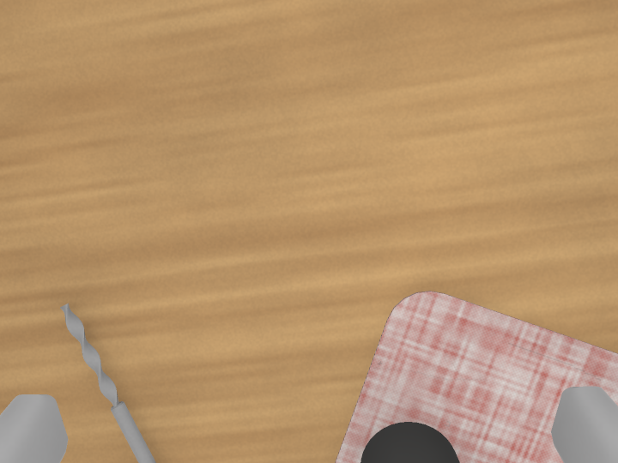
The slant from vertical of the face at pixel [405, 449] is 0°.
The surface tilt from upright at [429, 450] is 0°.
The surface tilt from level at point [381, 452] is 90°.
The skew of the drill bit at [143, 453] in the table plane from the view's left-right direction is 63°.
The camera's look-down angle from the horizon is 84°.
